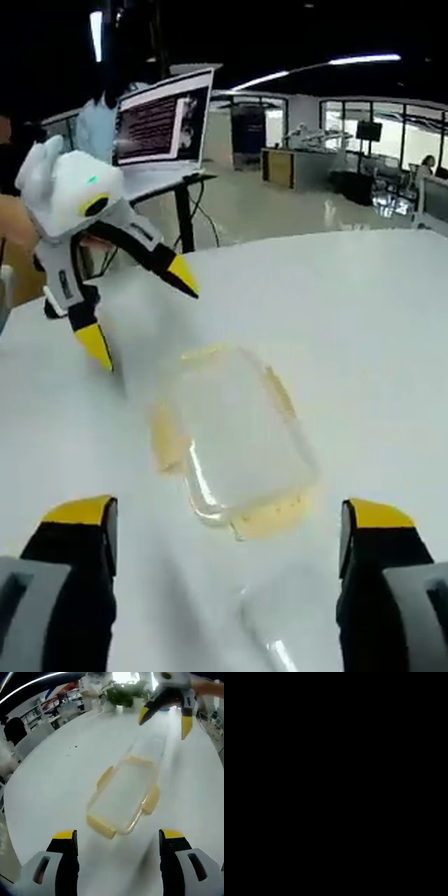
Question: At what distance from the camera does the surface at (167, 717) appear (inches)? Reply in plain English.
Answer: I'd estimate 17.8 inches.

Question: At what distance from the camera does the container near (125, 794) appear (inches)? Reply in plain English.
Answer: I'd estimate 8.1 inches.

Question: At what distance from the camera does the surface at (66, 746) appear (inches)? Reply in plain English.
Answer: I'd estimate 16.4 inches.

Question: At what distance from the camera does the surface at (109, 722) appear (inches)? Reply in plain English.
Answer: I'd estimate 19.5 inches.

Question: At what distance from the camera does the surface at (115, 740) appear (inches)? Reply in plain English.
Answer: I'd estimate 13.5 inches.

